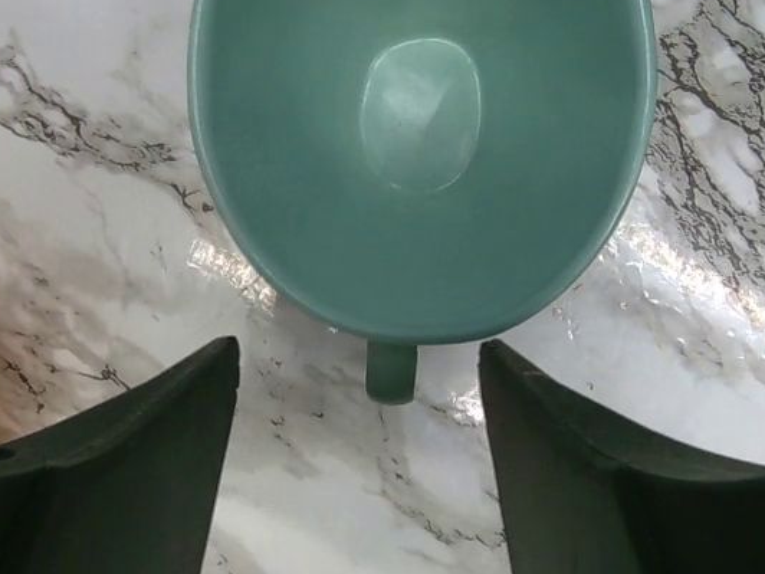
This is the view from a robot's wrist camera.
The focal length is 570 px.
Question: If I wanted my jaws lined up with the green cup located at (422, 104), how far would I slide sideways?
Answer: right: 1.8cm

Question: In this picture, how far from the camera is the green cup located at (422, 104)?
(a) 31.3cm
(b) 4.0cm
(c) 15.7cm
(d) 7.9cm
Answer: c

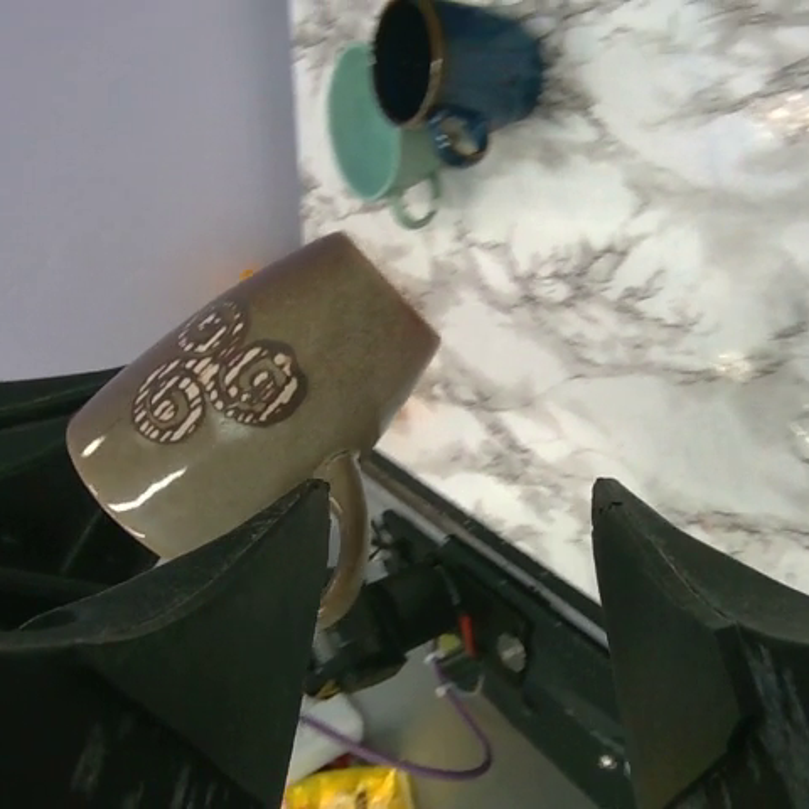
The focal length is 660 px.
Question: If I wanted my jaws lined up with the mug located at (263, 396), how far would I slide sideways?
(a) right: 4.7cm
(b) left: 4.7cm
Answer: b

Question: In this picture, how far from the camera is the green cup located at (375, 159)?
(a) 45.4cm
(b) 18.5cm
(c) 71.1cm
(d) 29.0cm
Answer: a

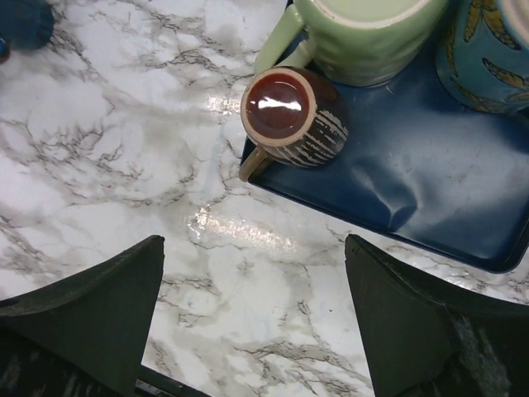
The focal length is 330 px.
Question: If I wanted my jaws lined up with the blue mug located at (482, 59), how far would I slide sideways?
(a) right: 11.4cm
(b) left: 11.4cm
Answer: a

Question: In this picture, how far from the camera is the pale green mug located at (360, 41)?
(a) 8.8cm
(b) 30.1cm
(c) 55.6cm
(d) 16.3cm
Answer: d

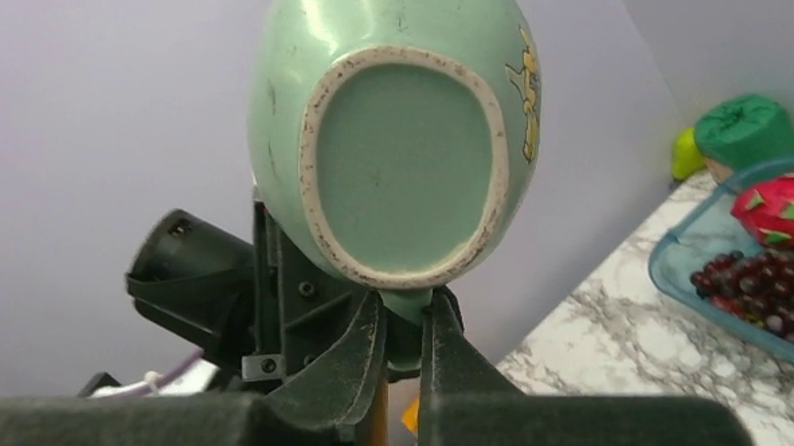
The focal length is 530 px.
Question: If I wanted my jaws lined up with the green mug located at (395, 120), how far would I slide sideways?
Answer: left: 0.2cm

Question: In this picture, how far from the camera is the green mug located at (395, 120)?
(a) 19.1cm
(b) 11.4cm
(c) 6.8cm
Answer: b

